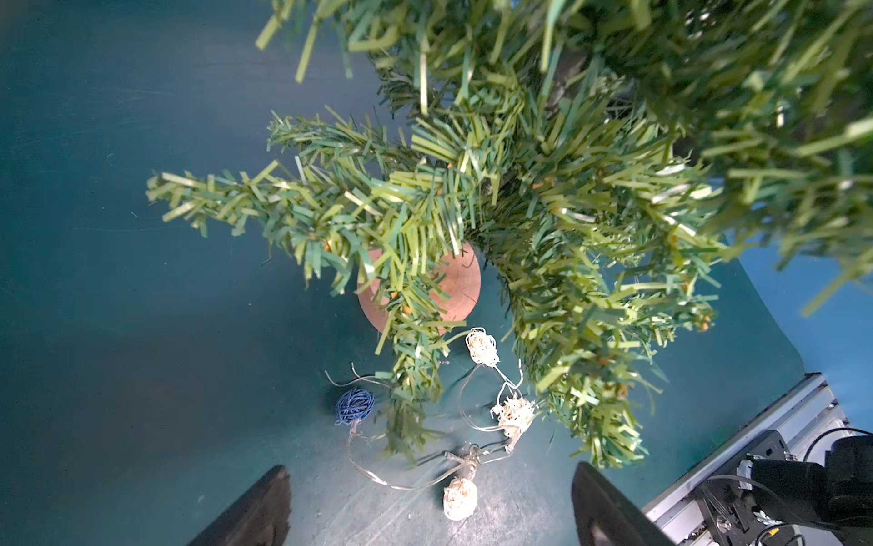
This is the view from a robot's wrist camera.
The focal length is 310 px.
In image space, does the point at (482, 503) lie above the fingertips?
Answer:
no
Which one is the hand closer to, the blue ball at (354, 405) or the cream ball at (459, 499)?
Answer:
the blue ball
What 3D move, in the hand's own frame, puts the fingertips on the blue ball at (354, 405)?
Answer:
5.9 cm left, then 9.2 cm down, then 11.3 cm forward
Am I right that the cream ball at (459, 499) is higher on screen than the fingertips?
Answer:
no
